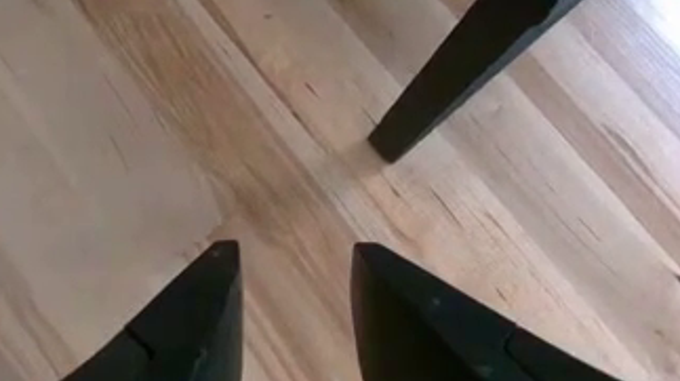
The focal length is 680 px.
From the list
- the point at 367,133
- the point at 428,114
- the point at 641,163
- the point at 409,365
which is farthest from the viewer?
the point at 641,163

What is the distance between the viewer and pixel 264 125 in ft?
0.915

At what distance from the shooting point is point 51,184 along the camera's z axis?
0.822 ft

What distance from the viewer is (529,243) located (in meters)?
0.295

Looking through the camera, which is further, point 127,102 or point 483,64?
point 127,102

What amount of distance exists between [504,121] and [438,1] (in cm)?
6.2

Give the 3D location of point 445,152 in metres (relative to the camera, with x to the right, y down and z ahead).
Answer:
(0.043, -0.016, 0.296)

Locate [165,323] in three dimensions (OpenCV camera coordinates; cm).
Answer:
(-1.9, 1.5, 7.4)

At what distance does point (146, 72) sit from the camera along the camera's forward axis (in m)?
0.271

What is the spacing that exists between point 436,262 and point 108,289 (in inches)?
5.08

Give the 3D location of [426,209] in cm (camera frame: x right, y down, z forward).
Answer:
(3.4, 0.7, 28.7)

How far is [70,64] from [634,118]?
0.247 m

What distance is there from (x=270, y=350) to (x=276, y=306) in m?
0.016

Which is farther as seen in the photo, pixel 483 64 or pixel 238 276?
pixel 483 64

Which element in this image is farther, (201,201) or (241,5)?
(241,5)

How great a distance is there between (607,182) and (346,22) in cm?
13.2

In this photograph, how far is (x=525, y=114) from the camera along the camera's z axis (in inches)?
12.21

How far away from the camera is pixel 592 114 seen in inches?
12.54

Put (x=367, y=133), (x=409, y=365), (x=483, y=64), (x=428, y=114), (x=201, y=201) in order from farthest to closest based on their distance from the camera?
(x=367, y=133) → (x=201, y=201) → (x=428, y=114) → (x=483, y=64) → (x=409, y=365)

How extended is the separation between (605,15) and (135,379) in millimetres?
323

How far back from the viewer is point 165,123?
0.880 ft

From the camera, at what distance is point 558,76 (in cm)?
31.9

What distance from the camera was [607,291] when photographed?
29.8 centimetres
